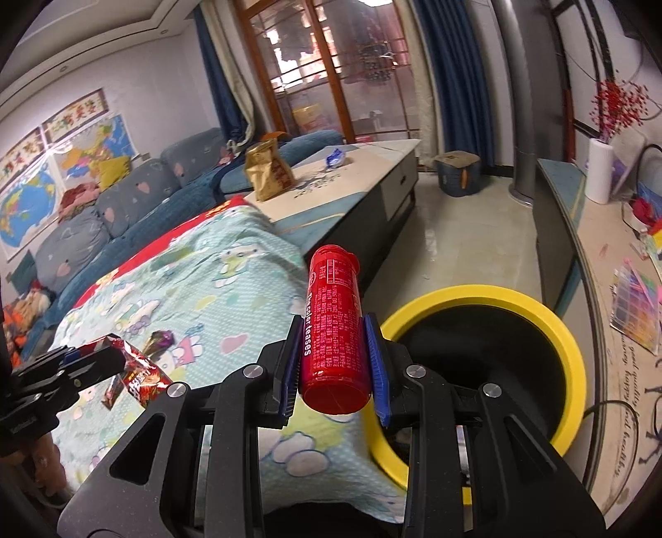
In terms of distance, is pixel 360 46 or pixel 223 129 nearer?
pixel 360 46

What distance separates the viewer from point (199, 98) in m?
2.594

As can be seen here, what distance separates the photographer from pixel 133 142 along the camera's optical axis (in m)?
2.051

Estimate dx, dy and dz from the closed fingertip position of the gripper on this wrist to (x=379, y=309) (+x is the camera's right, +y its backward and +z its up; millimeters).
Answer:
(191, -862, -146)

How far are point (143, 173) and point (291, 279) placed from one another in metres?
2.762

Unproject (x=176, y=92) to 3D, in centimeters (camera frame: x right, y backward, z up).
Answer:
(-200.3, -229.5, 222.2)

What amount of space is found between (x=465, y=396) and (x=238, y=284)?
331 mm

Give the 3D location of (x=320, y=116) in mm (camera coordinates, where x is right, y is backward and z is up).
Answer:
(-107, -2333, 1524)

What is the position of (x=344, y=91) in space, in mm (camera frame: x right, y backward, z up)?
(127, -2046, 1655)

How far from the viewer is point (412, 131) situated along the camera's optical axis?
6.533 feet

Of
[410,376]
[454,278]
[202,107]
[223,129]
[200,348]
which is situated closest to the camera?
[410,376]

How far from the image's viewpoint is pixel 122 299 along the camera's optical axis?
1.347 feet

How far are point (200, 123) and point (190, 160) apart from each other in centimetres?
74.4

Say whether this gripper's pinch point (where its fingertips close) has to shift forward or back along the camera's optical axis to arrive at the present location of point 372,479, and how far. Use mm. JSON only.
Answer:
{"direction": "forward", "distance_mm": 24}

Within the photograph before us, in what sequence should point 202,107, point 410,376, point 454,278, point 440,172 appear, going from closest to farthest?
point 410,376, point 454,278, point 440,172, point 202,107

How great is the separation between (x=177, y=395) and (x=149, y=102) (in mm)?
3577

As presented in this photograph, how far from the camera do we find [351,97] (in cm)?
206.5

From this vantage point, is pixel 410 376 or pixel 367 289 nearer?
pixel 410 376

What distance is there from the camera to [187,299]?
1.189 ft

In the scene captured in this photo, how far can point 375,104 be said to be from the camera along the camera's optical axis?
6.578 ft

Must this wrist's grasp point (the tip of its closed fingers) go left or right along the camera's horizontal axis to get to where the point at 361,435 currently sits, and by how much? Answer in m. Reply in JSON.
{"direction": "right", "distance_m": 0.025}

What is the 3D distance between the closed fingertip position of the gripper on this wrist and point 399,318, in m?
0.196

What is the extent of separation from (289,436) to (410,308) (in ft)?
0.695

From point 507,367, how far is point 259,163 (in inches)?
43.27

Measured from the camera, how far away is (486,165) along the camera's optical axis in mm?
1563

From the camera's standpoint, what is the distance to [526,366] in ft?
0.853

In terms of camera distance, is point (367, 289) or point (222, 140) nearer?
point (367, 289)
